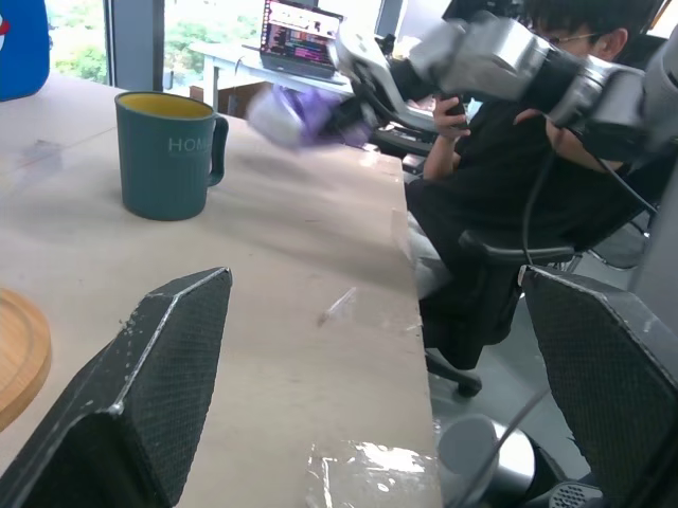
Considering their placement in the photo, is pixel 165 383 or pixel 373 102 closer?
pixel 165 383

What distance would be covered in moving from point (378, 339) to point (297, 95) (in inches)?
12.10

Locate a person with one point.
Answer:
(551,126)

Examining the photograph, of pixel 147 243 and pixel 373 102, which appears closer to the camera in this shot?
pixel 147 243

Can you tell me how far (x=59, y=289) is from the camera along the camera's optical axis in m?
0.262

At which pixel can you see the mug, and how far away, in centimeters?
(167, 155), 33.4 centimeters

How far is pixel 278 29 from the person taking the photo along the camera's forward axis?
1427 millimetres

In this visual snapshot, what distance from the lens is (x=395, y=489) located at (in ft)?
0.671

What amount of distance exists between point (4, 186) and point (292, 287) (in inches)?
10.40

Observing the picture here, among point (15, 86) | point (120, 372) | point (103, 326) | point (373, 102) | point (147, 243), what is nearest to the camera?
point (120, 372)

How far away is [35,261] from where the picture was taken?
0.279 meters

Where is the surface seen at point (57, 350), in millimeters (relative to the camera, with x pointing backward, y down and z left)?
(-222, 51, 151)

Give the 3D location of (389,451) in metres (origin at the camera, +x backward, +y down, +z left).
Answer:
(-0.222, 0.105, -0.027)

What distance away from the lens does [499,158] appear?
35.71 inches

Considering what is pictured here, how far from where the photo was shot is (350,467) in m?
0.209

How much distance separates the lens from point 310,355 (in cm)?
26.8

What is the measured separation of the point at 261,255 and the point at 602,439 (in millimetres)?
305

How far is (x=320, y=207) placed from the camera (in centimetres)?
46.0

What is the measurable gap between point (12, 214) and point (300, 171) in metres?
0.308
